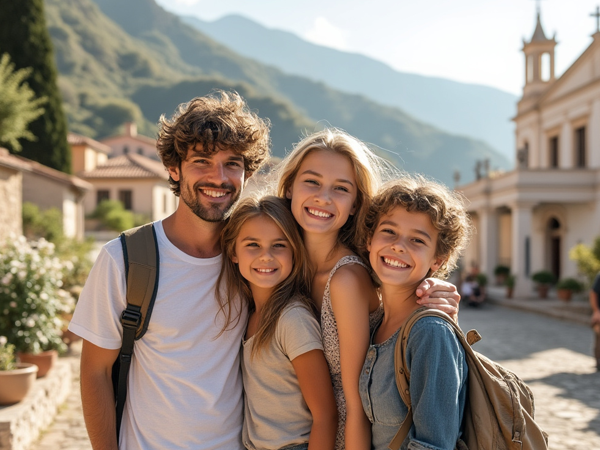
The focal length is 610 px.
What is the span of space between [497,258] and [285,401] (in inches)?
1219

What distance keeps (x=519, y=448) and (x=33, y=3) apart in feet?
82.7

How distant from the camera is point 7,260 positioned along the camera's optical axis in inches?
272

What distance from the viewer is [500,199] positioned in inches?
1117

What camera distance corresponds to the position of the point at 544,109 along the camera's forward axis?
31.1 metres

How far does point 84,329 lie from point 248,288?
2.22ft

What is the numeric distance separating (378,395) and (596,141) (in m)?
27.1

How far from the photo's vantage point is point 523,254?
25.7m

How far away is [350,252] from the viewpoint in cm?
259

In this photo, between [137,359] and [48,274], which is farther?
[48,274]

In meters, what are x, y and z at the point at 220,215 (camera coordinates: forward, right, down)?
(2.52, -0.33, -0.04)

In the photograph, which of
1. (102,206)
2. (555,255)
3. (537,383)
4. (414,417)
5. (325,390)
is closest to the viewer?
(414,417)

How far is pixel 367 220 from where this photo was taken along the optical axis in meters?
2.48

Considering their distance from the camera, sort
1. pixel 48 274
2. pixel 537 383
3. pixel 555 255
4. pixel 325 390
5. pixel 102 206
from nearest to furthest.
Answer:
pixel 325 390 → pixel 48 274 → pixel 537 383 → pixel 555 255 → pixel 102 206

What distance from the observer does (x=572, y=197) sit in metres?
25.6

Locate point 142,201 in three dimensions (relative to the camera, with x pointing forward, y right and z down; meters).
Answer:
(42.72, -11.16, -1.67)

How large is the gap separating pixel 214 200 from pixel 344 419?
3.37 feet

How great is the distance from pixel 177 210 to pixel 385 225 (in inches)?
37.1

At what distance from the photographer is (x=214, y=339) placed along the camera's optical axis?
2.40 metres

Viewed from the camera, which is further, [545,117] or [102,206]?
[102,206]

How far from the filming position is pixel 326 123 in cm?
275

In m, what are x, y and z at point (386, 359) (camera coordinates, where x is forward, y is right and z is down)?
(2.16, 0.31, 0.48)
